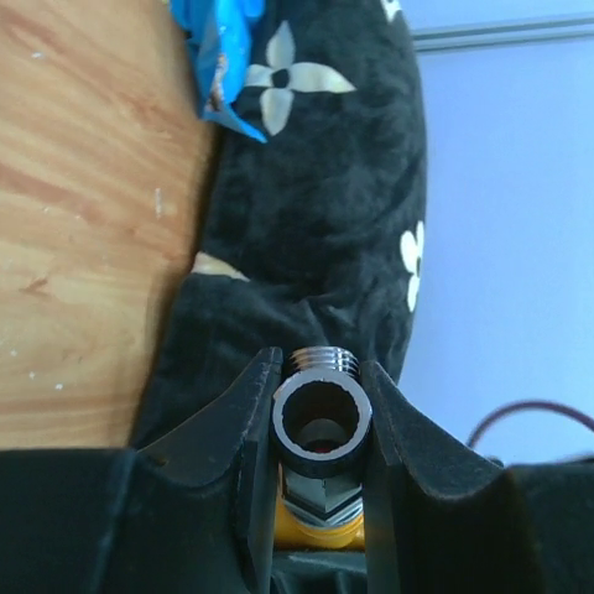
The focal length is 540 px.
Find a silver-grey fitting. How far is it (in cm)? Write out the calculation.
Pixel: (321, 411)
Endpoints: (321, 347), (321, 527)
Apparent size = 527 - 347 = 180 px
True size: about 4.7 cm
Depth = focal length * true size / apparent size = 540 * 4.7 / 180 = 14.1 cm
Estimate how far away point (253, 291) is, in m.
0.492
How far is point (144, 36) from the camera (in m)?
0.448
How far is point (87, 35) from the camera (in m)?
0.383
